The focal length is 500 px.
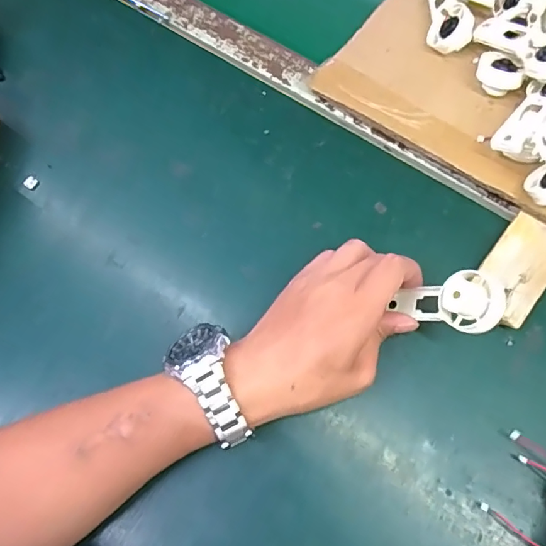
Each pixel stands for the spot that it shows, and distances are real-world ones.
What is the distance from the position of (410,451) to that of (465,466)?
39 mm

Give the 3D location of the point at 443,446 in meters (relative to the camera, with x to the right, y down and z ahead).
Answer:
(0.124, 0.126, 0.361)

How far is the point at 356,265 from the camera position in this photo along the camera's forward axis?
349 mm

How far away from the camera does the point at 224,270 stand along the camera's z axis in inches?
16.28

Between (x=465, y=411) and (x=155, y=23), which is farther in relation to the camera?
(x=155, y=23)

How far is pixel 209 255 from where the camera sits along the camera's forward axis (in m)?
0.417

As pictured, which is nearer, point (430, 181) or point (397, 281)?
point (397, 281)

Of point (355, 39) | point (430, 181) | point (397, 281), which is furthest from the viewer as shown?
point (355, 39)

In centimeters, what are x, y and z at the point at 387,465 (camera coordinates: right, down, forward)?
(8.3, 13.9, 35.9)

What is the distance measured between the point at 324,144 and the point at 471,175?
5.01 inches

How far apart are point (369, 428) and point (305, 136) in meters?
0.255

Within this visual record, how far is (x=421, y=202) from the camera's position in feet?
1.384

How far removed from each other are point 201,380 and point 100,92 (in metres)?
0.296

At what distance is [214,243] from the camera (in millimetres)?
419

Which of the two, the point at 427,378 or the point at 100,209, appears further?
the point at 100,209

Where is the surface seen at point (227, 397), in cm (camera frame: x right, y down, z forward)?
(-3.0, 8.1, 32.4)

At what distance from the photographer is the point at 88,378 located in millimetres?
408

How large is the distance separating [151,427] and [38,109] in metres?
0.326

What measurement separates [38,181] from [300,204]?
0.237 meters

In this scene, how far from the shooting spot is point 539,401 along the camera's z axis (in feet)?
1.209

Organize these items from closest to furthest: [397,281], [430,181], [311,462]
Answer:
1. [397,281]
2. [311,462]
3. [430,181]

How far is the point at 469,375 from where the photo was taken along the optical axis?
375 millimetres

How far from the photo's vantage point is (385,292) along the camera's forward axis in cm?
32.8
